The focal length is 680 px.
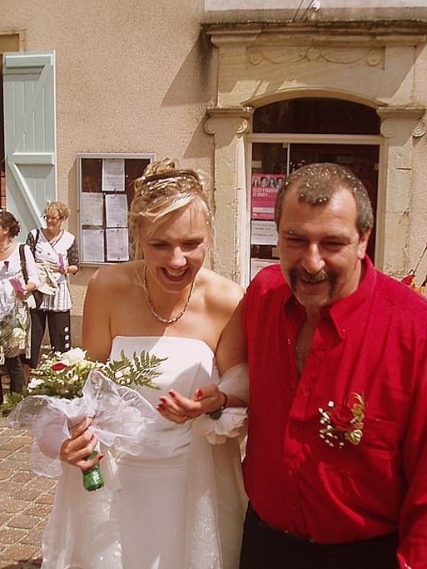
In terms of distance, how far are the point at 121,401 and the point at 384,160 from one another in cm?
580

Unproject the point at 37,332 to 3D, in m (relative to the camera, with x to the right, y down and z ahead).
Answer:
(-1.82, 0.50, 7.11)

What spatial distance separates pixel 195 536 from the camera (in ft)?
7.77

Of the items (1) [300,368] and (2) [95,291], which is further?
(2) [95,291]

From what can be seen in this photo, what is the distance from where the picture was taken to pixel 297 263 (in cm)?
196

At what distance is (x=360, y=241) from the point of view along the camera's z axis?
6.53 feet

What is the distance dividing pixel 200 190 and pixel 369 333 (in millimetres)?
846

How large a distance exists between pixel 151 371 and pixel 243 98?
5656 mm

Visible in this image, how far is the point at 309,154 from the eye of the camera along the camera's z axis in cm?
790

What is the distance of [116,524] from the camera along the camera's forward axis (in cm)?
241

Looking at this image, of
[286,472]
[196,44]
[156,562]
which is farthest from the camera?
[196,44]

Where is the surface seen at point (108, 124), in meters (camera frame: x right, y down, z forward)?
(-1.21, -1.85, 7.88)

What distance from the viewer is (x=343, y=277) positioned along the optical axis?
6.42 ft

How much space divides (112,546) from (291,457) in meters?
0.79

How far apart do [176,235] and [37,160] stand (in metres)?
6.15

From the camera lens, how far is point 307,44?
7.26 meters

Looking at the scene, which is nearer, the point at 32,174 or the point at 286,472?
the point at 286,472

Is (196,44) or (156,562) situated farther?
(196,44)

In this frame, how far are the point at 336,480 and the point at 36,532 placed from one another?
290cm

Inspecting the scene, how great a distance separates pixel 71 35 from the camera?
785 cm

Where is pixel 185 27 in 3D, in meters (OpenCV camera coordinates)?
(-0.31, -2.85, 7.54)

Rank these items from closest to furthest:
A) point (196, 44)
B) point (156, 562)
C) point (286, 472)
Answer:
point (286, 472)
point (156, 562)
point (196, 44)

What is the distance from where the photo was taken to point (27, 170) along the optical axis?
8.13 meters
